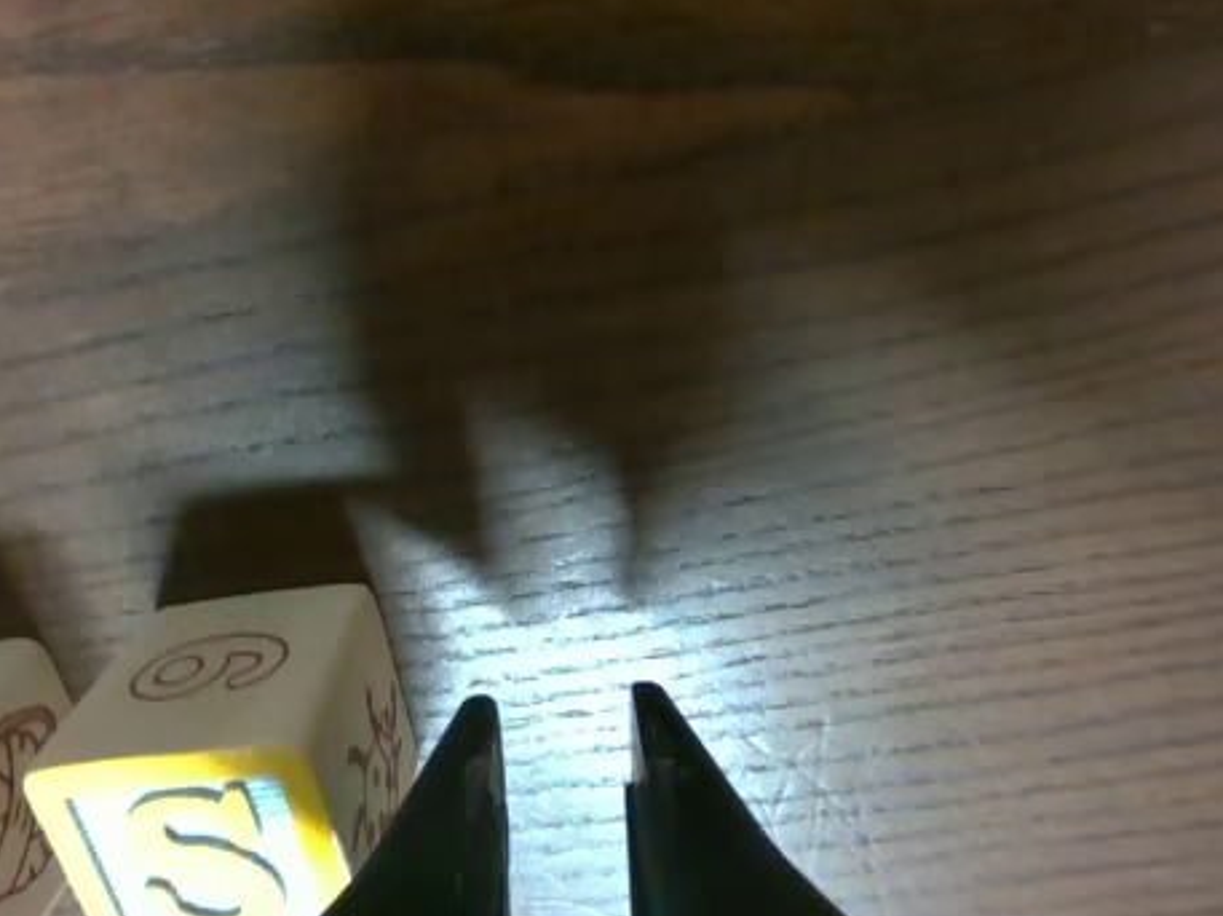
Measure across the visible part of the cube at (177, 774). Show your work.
Physical span ≈ 4.4 cm
Opposite edges: (28, 793), (415, 745)
Span in the image = √((415 − 28)² + (793 − 745)²) = 390 px
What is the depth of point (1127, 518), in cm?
10.3
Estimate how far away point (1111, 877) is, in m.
0.12
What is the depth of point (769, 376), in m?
0.10
